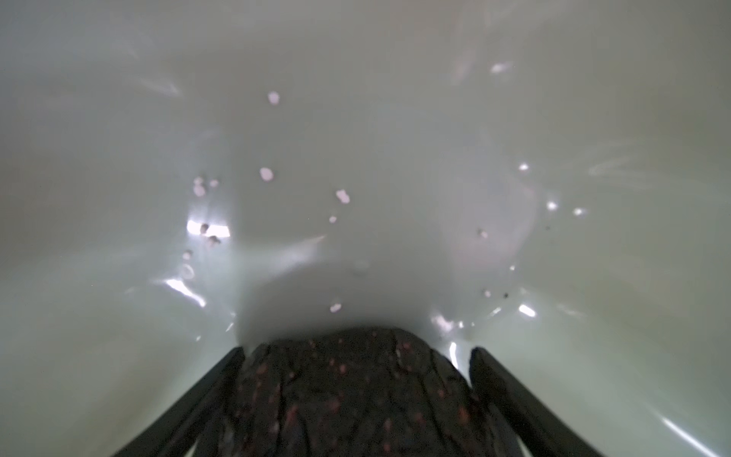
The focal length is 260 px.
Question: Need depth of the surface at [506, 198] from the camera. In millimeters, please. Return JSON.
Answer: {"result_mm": 74}

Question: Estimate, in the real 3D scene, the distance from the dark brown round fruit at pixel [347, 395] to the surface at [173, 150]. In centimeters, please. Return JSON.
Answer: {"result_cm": 7.3}

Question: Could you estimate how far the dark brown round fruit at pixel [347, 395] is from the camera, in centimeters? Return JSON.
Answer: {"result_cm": 7.0}

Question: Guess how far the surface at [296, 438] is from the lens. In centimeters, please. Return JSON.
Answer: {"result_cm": 6.2}

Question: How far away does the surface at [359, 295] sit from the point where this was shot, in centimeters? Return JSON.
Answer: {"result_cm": 8.7}

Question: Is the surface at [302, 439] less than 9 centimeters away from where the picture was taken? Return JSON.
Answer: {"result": true}

